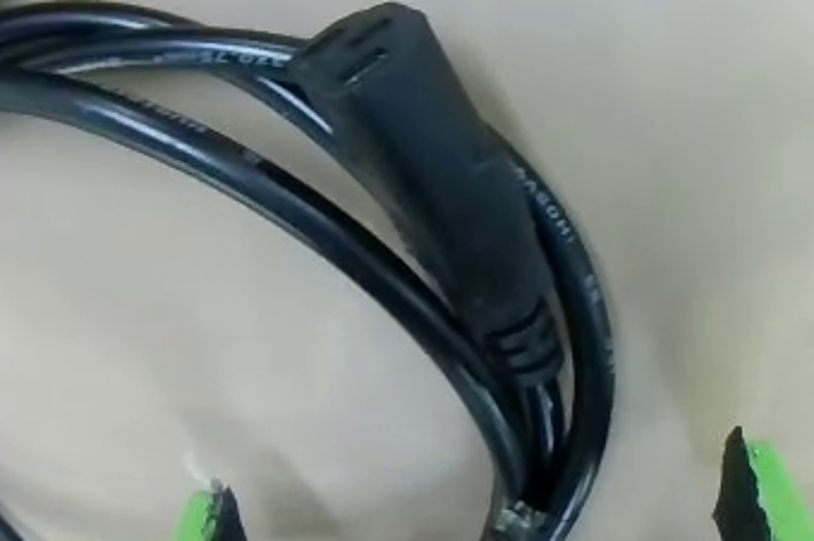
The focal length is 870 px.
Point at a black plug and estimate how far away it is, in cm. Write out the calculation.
Position in the image: (448, 199)
Opposite edges: (398, 228), (510, 159)
Span in pixels = √((510 - 398)² + (228 - 159)²) = 132 px
Actual span ≈ 1.7 cm
Distance from the camera = focal length × actual span / span in pixels = 870 × 1.7 / 132 = 11.2 cm
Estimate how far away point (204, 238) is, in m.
0.142
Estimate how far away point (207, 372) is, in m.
0.153
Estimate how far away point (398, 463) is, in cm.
16.0
